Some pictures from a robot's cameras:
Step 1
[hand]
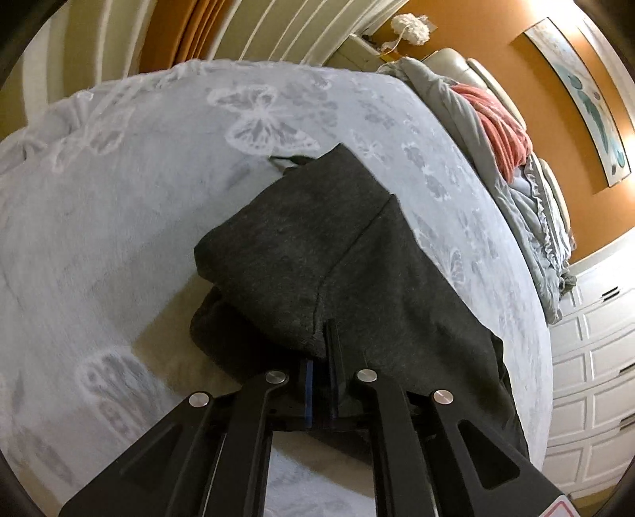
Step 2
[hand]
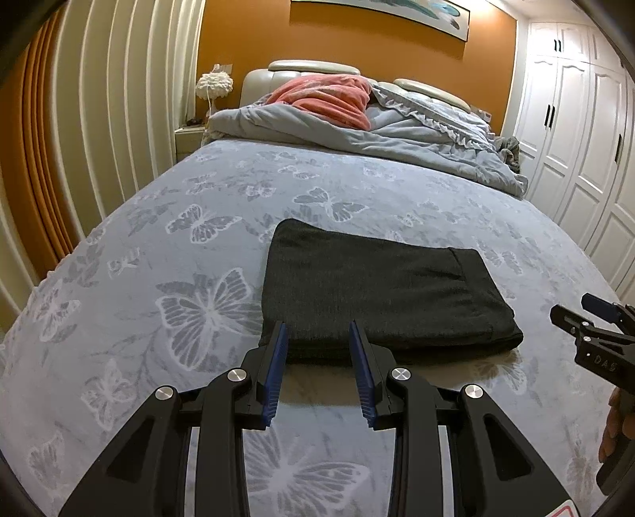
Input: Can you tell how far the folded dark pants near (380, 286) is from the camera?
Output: 0.264 m
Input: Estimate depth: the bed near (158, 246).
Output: 0.317 m
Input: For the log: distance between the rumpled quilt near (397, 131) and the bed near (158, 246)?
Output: 1.158 m
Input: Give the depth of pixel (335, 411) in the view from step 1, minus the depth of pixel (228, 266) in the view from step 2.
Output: -0.241 m
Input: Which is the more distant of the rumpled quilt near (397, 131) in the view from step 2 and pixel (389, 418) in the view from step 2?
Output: the rumpled quilt near (397, 131) in the view from step 2
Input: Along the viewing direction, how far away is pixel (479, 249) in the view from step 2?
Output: 0.438 m
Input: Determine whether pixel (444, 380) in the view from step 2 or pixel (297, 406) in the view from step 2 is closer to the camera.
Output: pixel (297, 406) in the view from step 2
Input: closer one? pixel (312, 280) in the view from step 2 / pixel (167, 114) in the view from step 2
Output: pixel (312, 280) in the view from step 2
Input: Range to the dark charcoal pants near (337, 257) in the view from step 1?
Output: 0.125 m
